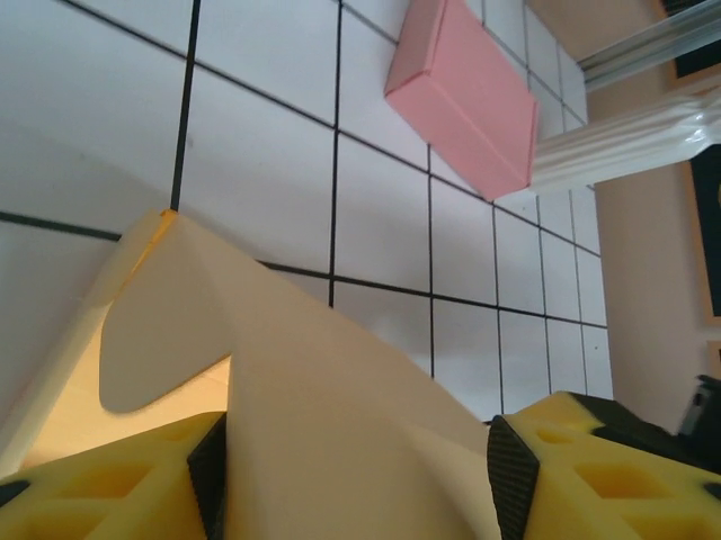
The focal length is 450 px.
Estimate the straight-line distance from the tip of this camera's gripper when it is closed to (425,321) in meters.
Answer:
0.246

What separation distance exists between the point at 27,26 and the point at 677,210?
72.8 cm

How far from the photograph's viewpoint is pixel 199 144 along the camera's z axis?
0.227 meters

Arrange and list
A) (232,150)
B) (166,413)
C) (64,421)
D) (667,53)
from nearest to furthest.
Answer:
(64,421) < (166,413) < (232,150) < (667,53)

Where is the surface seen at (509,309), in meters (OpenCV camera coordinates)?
(0.146, 0.036, 0.428)

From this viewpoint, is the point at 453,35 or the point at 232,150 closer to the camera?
the point at 232,150

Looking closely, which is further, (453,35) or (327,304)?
(453,35)

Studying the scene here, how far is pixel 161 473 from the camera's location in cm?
6.6

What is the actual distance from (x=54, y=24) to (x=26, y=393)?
0.153 metres

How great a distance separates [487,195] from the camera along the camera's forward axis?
16.19 inches

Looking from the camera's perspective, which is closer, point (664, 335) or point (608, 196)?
point (664, 335)

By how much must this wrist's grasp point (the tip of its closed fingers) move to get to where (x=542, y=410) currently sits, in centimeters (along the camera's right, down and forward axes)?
(7.6, 2.4, 9.2)

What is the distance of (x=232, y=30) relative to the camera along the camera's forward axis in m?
0.250

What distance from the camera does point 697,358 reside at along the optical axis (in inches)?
22.57

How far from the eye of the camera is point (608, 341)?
0.642 m

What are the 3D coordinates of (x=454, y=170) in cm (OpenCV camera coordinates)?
(8.4, -8.9, 38.9)

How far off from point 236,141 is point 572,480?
0.227 metres

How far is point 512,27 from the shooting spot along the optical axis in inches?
20.48

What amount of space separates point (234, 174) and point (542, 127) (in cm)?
44.0

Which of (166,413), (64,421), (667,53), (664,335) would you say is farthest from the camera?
(667,53)

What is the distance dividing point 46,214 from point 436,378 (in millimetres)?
262

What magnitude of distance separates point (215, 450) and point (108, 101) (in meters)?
0.183

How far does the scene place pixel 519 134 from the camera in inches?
15.50

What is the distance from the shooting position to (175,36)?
225 millimetres

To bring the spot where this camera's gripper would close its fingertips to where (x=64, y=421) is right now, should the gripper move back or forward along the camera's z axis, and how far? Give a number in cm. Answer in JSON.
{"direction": "forward", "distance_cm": 7.7}

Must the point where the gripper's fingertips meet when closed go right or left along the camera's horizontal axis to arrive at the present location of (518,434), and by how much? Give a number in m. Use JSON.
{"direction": "right", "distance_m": 0.027}

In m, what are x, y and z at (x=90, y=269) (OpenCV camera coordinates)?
(-0.112, -0.001, 0.185)
